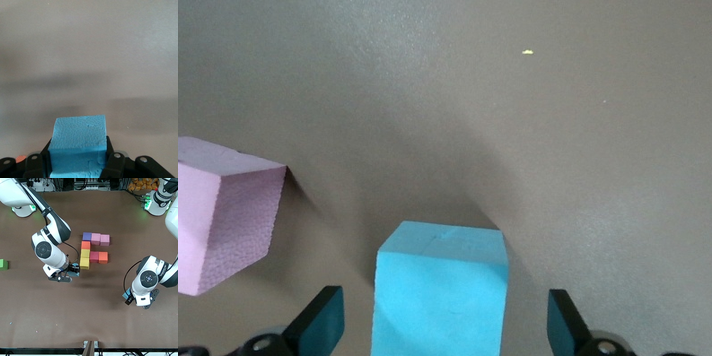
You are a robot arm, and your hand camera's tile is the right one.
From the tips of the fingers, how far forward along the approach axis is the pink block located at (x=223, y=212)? 5 millimeters
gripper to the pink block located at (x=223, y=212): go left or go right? left
